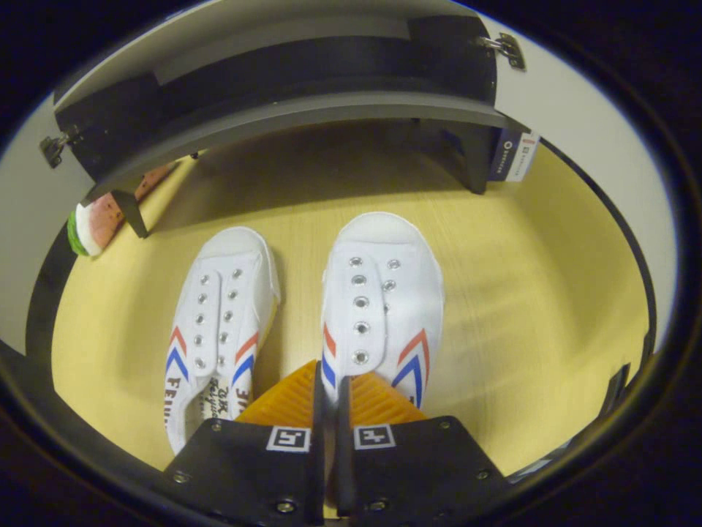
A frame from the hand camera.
(1) Tell me how far into the scene the point at (194,162) sits, measured from the camera. (Unit: inches)
Solution: That's 13.9 in.
(2) Which lies at the greater depth: the point at (270,420) or the point at (189,165)?
Solution: The farther one is the point at (189,165).
(3) depth of the point at (449,305)
(Unit: inches)
Solution: I'd estimate 7.0 in.
